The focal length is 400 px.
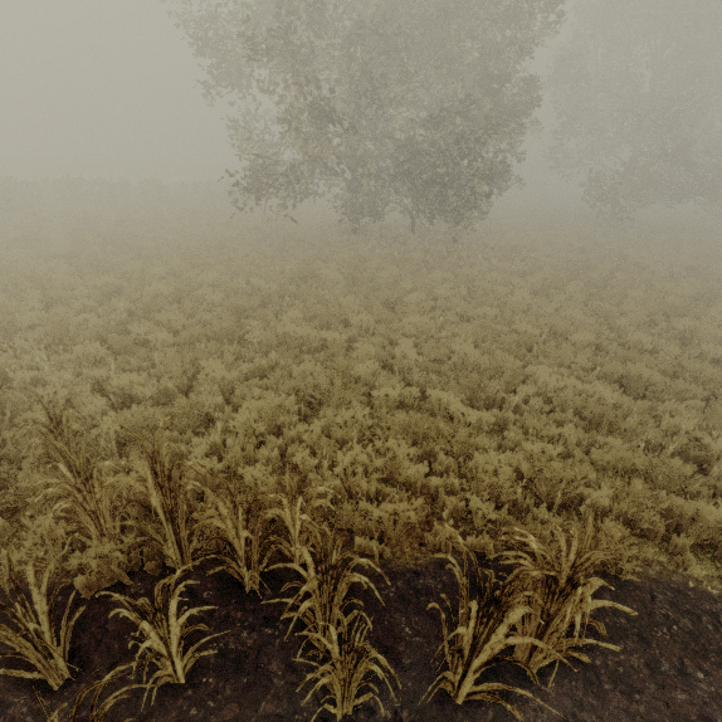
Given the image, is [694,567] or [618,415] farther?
[618,415]

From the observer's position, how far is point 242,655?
12.0 feet

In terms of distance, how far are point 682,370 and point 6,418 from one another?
1297 cm

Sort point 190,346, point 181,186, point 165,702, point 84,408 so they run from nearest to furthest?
point 165,702 → point 84,408 → point 190,346 → point 181,186

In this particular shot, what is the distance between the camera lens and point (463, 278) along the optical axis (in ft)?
44.5

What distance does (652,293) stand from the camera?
535 inches

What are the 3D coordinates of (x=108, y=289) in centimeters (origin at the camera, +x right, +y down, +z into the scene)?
(-689, -192, 1108)

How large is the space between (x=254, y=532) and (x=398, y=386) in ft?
14.0

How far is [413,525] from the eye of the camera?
190 inches

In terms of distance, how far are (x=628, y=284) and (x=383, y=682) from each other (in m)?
15.2

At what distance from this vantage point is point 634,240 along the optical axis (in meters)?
24.0

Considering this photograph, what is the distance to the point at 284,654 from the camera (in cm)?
369

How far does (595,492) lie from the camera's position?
518 centimetres

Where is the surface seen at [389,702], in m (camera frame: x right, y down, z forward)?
(0.24, 2.96, 3.40)

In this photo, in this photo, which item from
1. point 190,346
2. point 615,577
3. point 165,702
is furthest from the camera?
point 190,346

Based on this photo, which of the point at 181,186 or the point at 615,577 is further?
the point at 181,186

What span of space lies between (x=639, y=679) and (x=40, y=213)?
29435 millimetres

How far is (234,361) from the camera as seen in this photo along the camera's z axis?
8.02 m

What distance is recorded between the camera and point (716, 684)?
3637 mm

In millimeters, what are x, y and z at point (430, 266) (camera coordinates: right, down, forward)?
(2776, -3748, 16114)

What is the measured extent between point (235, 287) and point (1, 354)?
18.8 ft
